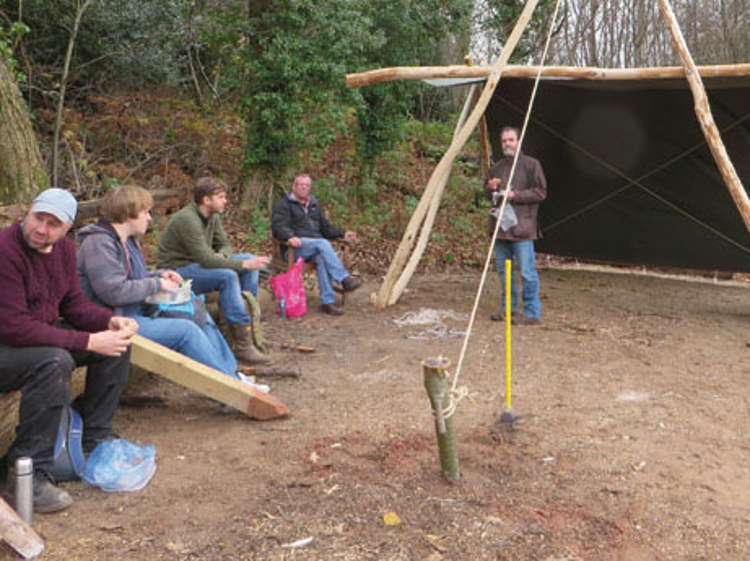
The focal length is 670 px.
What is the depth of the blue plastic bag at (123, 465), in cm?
289.8
